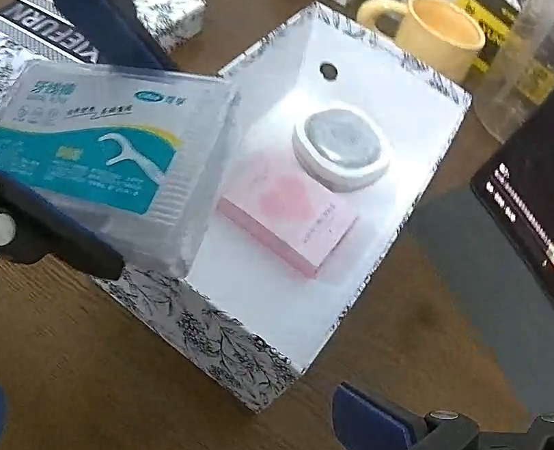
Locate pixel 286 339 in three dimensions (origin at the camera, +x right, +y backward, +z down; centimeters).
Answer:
(0.8, -36.3, 8.3)

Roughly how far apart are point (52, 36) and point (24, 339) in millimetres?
294

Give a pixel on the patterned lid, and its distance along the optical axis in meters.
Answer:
(162,9), 0.483 meters

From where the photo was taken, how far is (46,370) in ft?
1.02

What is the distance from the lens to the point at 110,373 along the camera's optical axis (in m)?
0.32

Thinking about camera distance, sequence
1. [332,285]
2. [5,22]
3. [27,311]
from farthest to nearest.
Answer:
[5,22]
[332,285]
[27,311]

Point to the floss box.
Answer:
(102, 146)

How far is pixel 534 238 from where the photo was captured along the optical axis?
451 millimetres

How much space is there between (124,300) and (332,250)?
0.561 ft

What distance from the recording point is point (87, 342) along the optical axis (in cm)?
33.0

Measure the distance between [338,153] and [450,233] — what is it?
0.13 meters

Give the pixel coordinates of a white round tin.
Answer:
(341,146)

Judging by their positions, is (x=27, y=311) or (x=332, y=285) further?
(x=332, y=285)

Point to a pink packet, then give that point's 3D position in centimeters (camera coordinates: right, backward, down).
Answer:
(286, 215), at (0.8, -40.4, -0.8)

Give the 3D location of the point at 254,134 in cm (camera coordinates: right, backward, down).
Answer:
(-1.9, -45.6, -8.2)

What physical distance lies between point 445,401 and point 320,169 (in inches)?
8.52

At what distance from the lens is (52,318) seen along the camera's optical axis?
33.2 cm

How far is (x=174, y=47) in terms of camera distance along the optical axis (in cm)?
50.4

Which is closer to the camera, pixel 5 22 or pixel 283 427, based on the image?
pixel 283 427

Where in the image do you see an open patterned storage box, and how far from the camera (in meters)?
(218,338), 0.278 meters

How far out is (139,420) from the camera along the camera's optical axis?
1.020 ft

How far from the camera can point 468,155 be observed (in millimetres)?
521
